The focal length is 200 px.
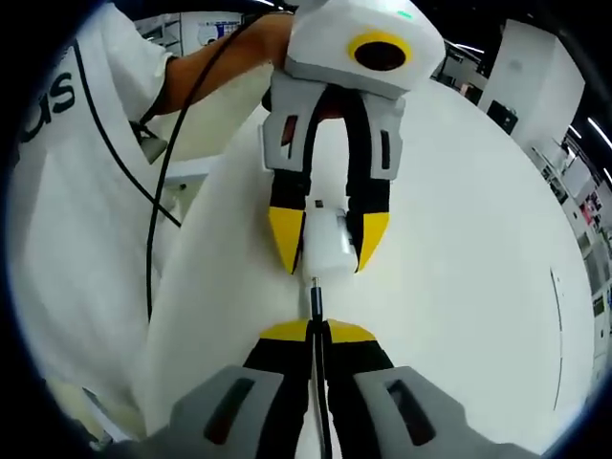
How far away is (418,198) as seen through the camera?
0.21 metres

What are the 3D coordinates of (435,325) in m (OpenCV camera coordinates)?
(0.098, 0.077, 0.134)

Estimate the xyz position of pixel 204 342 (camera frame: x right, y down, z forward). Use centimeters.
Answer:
(-8.1, 7.9, 11.3)

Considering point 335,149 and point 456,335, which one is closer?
point 456,335

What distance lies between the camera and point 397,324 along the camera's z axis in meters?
0.13

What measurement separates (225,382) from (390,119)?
162 mm

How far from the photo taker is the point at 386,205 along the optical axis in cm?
12.8

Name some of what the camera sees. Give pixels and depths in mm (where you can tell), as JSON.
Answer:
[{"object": "cable", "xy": [316, 316]}, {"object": "adapter", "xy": [329, 244], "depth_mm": 129}]

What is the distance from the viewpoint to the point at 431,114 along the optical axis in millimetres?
430

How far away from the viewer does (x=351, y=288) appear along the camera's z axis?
149mm

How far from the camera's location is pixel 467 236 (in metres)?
0.19

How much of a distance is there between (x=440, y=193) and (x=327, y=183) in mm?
150

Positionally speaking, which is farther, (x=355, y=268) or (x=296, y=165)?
(x=355, y=268)

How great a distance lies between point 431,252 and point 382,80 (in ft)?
0.51

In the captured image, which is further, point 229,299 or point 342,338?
point 229,299

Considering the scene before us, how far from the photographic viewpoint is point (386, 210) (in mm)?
129

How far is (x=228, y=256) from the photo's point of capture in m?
0.15

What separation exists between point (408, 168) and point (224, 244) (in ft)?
0.79
